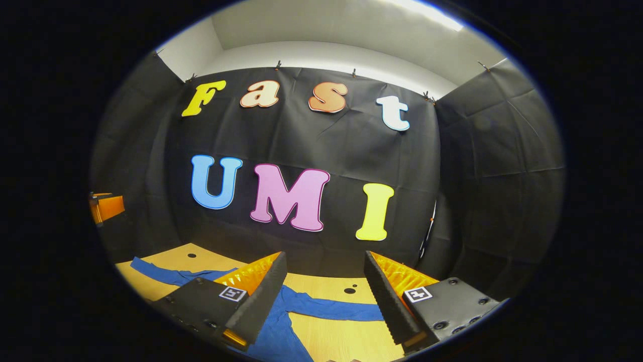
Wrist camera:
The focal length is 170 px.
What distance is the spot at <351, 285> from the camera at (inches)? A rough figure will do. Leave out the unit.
26
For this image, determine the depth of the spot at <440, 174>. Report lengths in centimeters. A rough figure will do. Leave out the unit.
82
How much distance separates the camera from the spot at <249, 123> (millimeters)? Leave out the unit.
753
